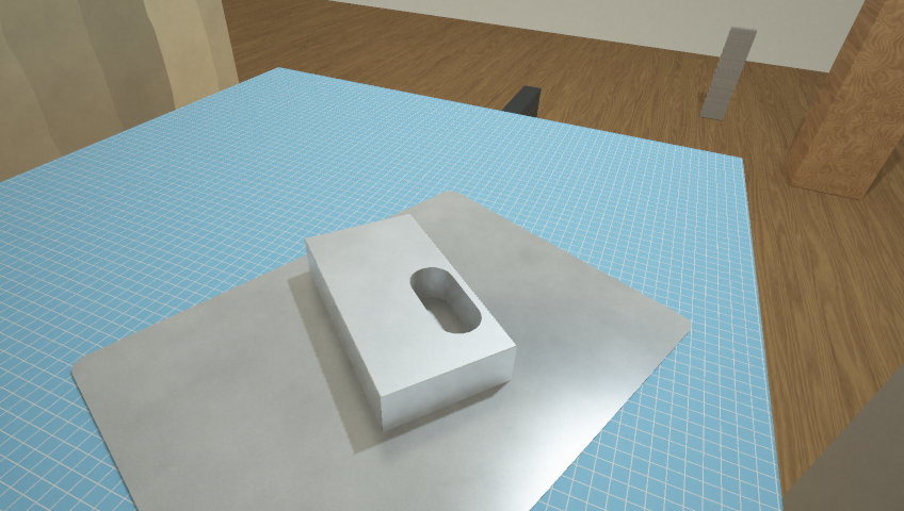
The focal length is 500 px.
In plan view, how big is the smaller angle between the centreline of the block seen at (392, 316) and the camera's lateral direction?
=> 63 deg
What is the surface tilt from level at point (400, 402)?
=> 90 deg
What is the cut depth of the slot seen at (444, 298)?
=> 27 millimetres
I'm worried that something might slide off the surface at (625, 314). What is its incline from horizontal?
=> 0 deg
